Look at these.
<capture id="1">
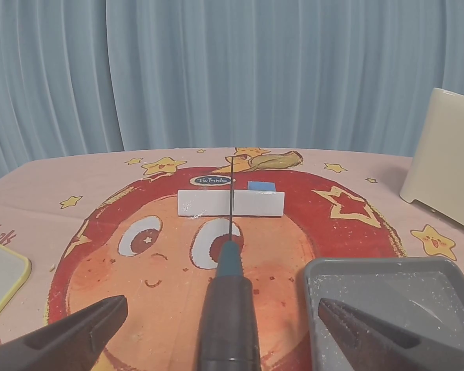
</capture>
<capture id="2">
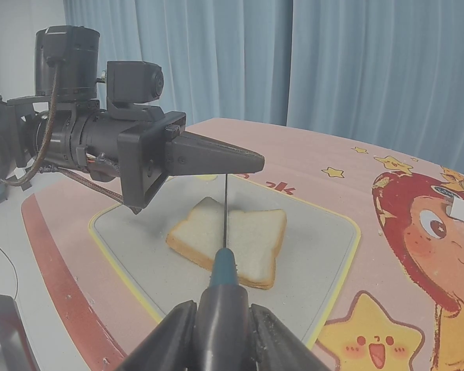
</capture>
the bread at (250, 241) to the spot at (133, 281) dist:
10.5 cm
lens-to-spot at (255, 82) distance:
102.3 cm
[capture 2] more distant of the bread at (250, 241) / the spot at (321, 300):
the bread at (250, 241)
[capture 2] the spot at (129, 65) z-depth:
12.1 cm
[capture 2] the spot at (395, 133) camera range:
75.8 cm
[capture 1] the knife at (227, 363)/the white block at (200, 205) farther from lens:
the white block
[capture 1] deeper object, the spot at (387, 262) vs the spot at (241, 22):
the spot at (241, 22)
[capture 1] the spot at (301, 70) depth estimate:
76.6 cm
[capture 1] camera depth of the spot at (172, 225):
20.9 cm
